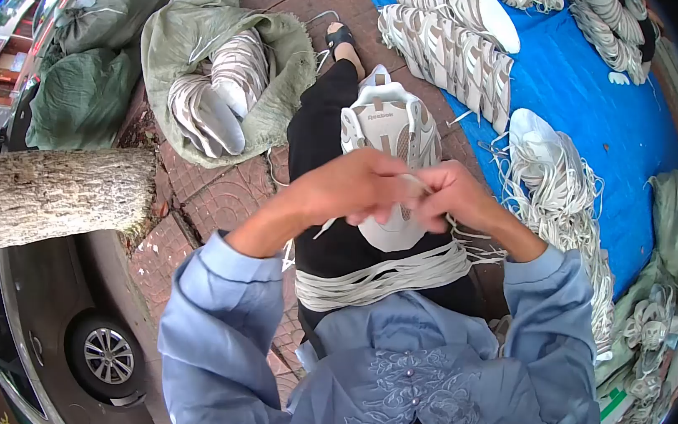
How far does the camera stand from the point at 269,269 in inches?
9.47

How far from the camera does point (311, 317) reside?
1.309 feet

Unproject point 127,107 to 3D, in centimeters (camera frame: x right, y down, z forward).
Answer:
(-104.6, -54.6, 87.0)

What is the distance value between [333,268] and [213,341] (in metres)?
0.22

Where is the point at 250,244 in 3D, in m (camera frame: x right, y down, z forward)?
(-0.074, 0.027, 0.205)

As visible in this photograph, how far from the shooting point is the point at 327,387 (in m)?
0.22

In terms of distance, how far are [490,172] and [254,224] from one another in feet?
2.29

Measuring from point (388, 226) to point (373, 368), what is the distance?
0.577 ft

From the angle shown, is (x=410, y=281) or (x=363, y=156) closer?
(x=363, y=156)

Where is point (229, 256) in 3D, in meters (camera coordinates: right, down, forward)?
(-0.094, 0.038, 0.204)

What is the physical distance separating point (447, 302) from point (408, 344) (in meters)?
0.47

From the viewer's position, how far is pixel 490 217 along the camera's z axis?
225mm

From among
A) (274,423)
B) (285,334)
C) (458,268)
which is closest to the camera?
(274,423)

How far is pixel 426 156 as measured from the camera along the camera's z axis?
0.35 metres

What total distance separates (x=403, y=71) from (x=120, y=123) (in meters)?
1.29

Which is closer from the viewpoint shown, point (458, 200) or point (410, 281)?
point (458, 200)

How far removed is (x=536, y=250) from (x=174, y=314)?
0.39 m

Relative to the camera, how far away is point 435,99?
26.44 inches

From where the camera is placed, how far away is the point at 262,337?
11.14 inches

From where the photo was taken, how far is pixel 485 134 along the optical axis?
644 millimetres

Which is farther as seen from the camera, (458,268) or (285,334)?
(285,334)

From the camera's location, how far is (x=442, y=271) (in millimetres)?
337

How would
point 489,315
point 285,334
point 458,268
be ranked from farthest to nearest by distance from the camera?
point 285,334 > point 489,315 > point 458,268
